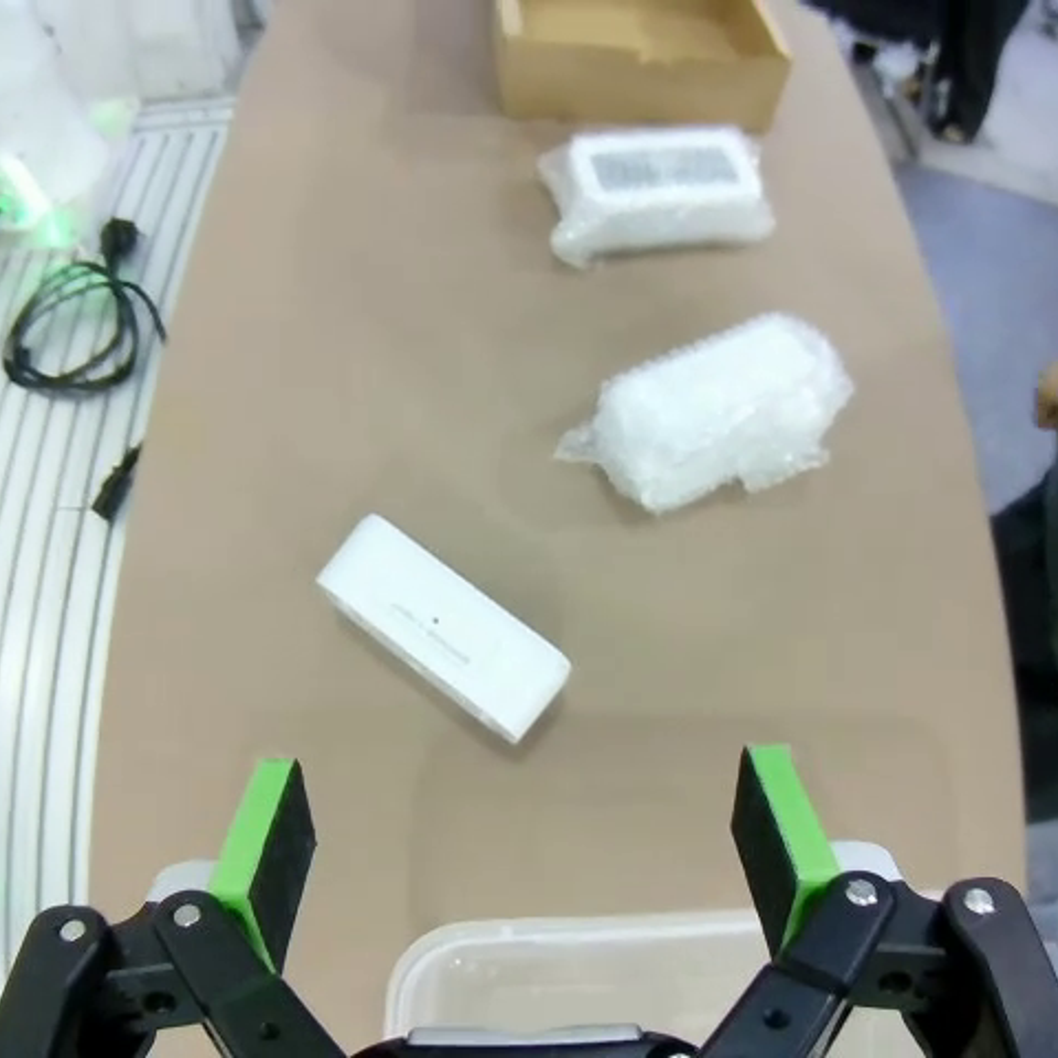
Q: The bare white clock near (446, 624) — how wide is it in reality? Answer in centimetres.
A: 5.1 centimetres
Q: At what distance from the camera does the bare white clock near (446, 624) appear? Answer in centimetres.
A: 39.6 centimetres
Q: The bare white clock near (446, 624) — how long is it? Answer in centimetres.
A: 13.2 centimetres
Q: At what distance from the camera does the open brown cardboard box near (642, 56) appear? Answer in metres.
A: 0.558 metres
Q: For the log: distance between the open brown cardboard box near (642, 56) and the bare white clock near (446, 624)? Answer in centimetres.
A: 48.2 centimetres
